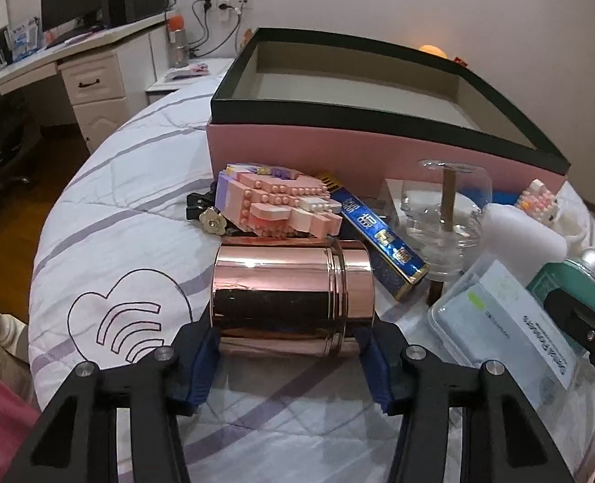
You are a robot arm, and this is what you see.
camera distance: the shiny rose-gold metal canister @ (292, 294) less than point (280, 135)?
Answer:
yep
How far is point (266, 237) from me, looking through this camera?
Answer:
roughly 107mm
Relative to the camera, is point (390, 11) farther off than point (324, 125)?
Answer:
yep
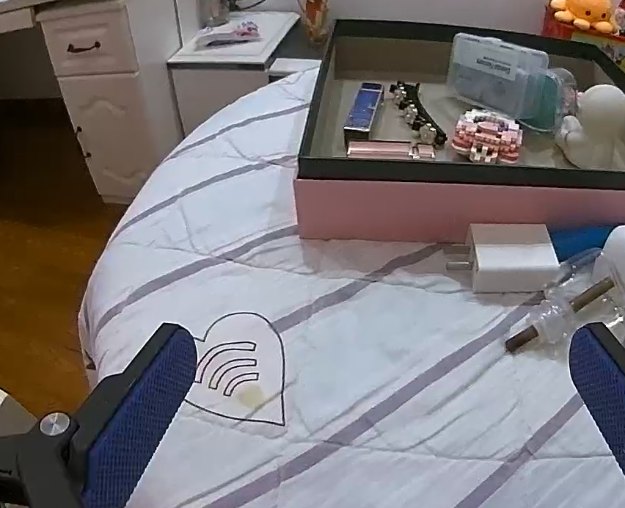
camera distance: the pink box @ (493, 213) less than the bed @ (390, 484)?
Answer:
nope
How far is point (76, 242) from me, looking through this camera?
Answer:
roughly 1305mm
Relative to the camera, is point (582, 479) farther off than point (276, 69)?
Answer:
nope
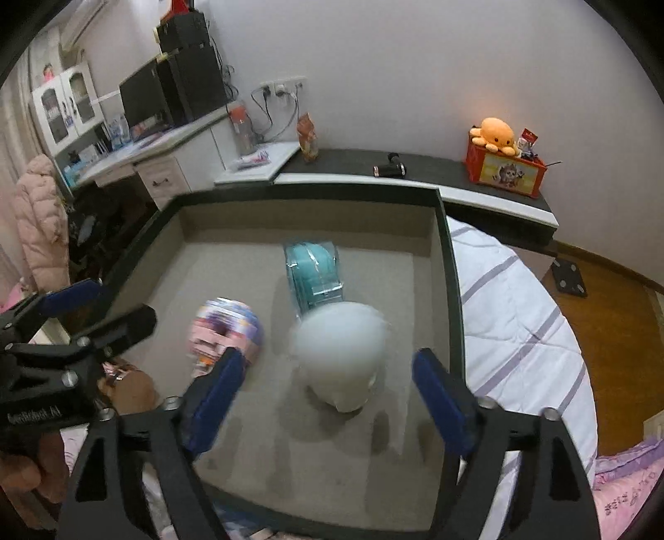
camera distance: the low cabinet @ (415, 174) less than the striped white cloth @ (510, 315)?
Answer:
nope
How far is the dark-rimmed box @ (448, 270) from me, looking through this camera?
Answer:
roughly 146mm
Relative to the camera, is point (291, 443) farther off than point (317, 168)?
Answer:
nope
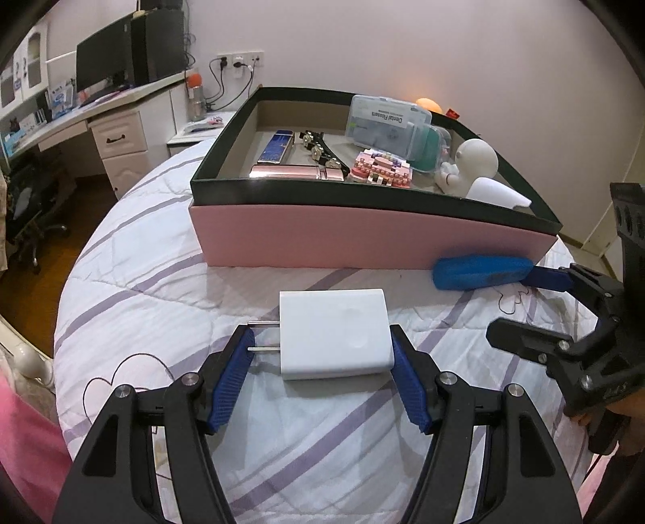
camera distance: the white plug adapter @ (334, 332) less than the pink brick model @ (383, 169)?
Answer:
yep
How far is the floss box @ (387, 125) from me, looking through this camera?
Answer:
roughly 213mm
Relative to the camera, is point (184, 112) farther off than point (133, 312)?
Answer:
yep
